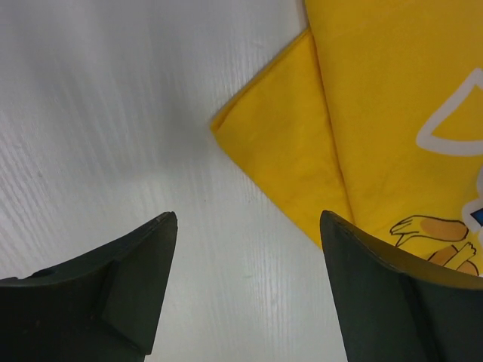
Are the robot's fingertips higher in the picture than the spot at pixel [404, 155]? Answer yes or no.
No.
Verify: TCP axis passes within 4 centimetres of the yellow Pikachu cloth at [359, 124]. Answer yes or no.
No.
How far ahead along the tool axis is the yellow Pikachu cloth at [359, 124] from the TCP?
7.6 centimetres more.
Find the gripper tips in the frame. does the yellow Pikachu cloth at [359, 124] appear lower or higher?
In the frame, the yellow Pikachu cloth at [359, 124] appears higher than the gripper tips.
